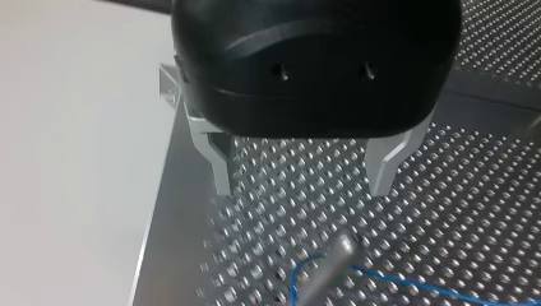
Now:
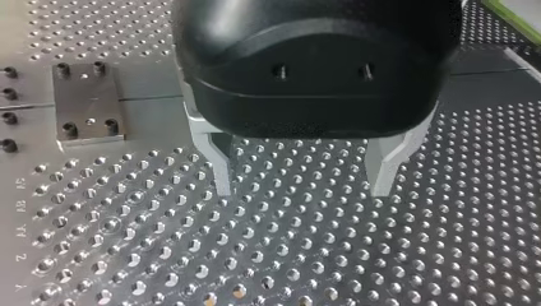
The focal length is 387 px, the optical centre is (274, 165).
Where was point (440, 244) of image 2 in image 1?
[497, 232]
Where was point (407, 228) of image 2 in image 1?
[475, 212]
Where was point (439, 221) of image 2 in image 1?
[504, 217]
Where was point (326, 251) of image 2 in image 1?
[405, 202]
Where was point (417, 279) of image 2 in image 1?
[468, 246]
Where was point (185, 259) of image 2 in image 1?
[312, 170]
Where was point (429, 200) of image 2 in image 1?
[502, 201]
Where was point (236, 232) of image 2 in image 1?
[348, 168]
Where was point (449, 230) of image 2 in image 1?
[509, 226]
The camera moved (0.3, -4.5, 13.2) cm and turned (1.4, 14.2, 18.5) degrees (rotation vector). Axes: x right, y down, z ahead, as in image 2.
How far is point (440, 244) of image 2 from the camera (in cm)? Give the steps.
Match in image 1: (497, 232)
Lens distortion: small
Without the rotation = (497, 232) rotated by (-1.4, -14.2, -18.5) degrees = (395, 182)
Disparity in y = 182 − 244 = -62 px
Pixels from centre = 182 − 165 = 17 px
Depth = (focal length × move down − pixels from centre × move ahead) ÷ disparity = (387 × (-4.5) − 17 × 13.2) ÷ (-62) = (-1741.5 − 224.4) ÷ (-62) = -1965.9 ÷ (-62) = 31.7 cm
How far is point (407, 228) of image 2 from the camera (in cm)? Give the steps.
Match in image 1: (475, 212)
Lens distortion: small
Without the rotation = (475, 212) rotated by (-1.4, -14.2, -18.5) degrees = (372, 171)
Disparity in y = 171 − 228 = -57 px
Pixels from centre = 171 − 165 = 6 px
Depth = (focal length × move down − pixels from centre × move ahead) ÷ disparity = (387 × (-4.5) − 6 × 13.2) ÷ (-57) = (-1741.5 − 79.2) ÷ (-57) = -1820.7 ÷ (-57) = 31.9 cm
